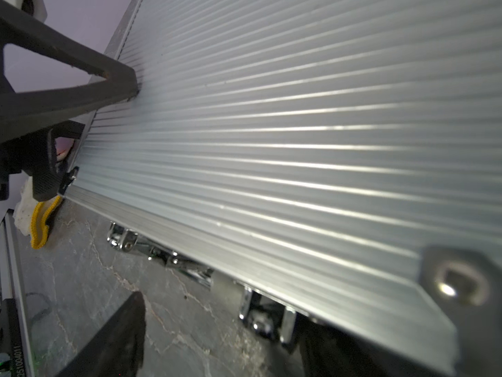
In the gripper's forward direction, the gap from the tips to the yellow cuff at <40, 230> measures 17cm.
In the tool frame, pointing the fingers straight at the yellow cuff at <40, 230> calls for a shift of 23cm to the left and 10cm down.
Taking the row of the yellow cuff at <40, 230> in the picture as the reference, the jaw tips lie below it.
